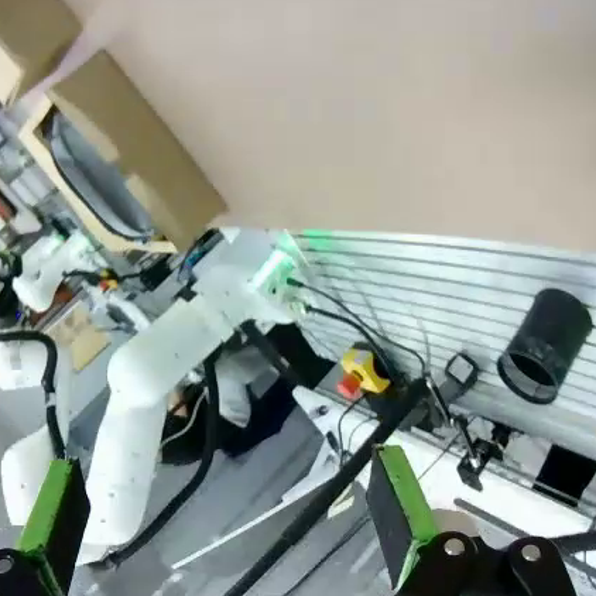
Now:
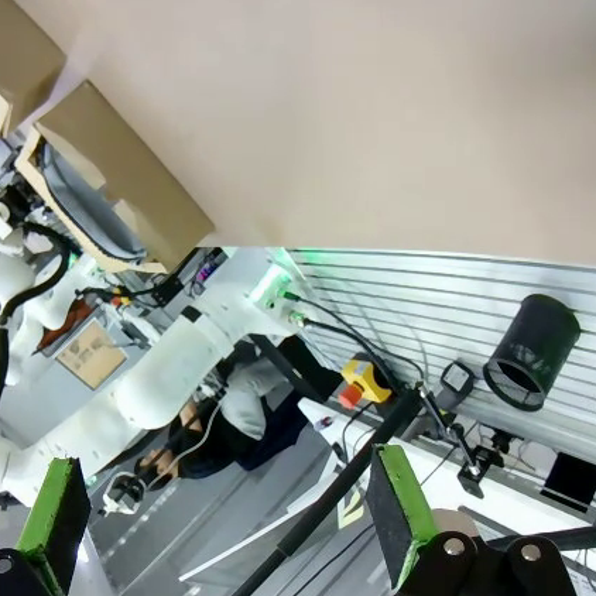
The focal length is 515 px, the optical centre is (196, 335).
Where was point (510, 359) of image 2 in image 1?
[527, 352]
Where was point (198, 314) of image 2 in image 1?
[196, 298]
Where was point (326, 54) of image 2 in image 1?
[378, 31]
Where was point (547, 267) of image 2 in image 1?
[563, 262]
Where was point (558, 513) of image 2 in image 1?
[559, 507]
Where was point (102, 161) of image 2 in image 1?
[116, 133]
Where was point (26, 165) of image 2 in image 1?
[30, 138]
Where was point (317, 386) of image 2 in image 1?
[305, 374]
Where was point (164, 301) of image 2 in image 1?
[153, 285]
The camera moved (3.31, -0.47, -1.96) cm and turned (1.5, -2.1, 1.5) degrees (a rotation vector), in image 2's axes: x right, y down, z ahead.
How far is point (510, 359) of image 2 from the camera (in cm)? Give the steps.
In image 1: (527, 352)
Lens distortion: too large to triangulate
Depth by eye ≈ 45.9 cm
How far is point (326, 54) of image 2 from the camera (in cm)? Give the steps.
In image 1: (378, 31)
Lens distortion: too large to triangulate
Depth by eye ≈ 27.4 cm
